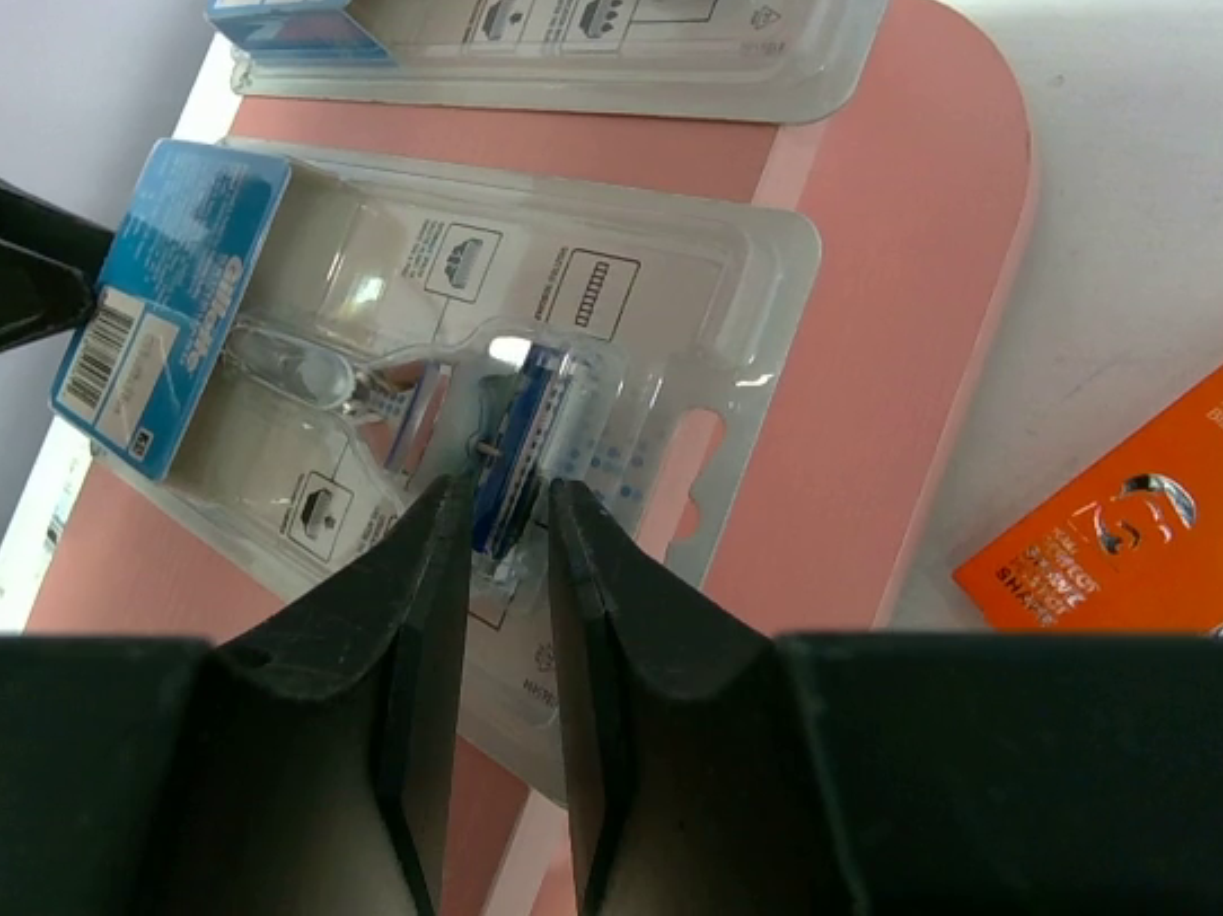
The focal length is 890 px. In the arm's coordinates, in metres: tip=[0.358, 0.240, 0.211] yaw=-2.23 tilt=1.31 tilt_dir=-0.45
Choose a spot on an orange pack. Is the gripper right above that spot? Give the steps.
Orange pack: at (1129, 549)
Where the gripper would land: (510, 489)
Offset right in the image ≈ 0.079 m
Offset up in the image ≈ 0.006 m, after correcting for the viewing angle (in raw pixels, the point is below the landing spot)
Image right, in the arm's axes = (cos(yaw), sin(yaw)) = (cos(-2.23), sin(-2.23)) = (-0.612, -0.790)
Image up, in the arm's axes = (-sin(yaw), cos(yaw)) = (0.790, -0.612)
Move = offset right × image right + offset up × image up = 0.079 × (-0.612, -0.790) + 0.006 × (0.790, -0.612) = (-0.044, -0.066) m
Goal = tip + move = (0.358, 0.240) + (-0.044, -0.066) = (0.314, 0.174) m
Length of the move = √((-0.044)² + (-0.066)²) = 0.079 m
Lined up (within 0.02 m)? 0.079 ≥ 0.02, so no
